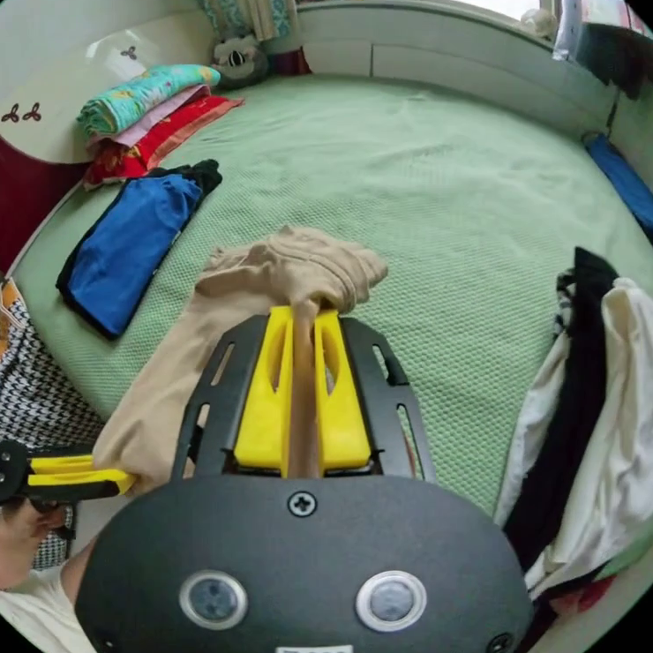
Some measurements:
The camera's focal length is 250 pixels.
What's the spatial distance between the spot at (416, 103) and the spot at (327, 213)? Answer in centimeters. 73.5
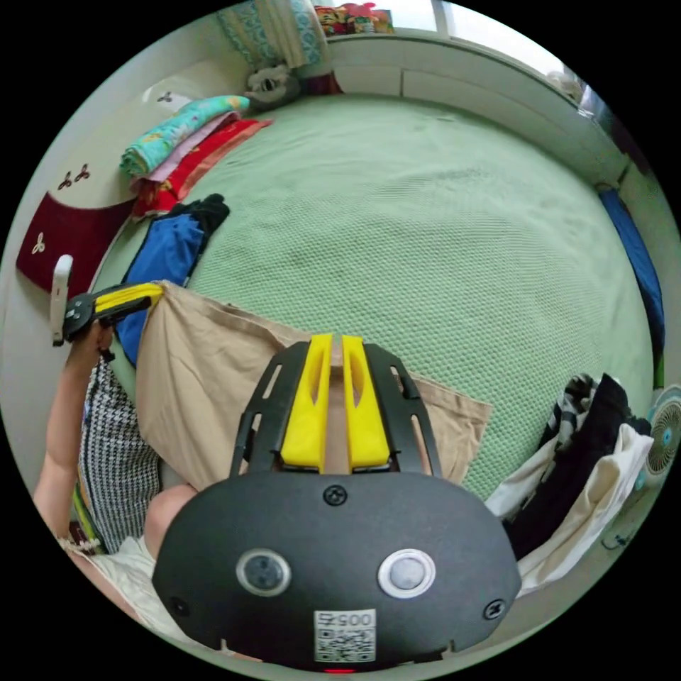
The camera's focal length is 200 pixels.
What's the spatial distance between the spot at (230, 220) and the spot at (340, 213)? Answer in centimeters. 22.2
